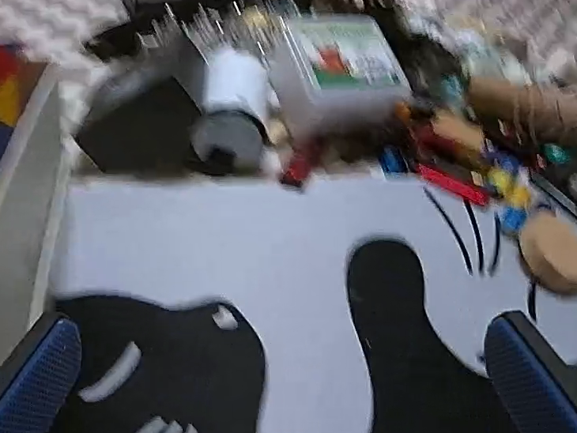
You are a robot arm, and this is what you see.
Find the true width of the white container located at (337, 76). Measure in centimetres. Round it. ~11 centimetres.
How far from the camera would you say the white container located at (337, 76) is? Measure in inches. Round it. ~16 inches.
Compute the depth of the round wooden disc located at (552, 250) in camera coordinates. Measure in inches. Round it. ~13 inches.
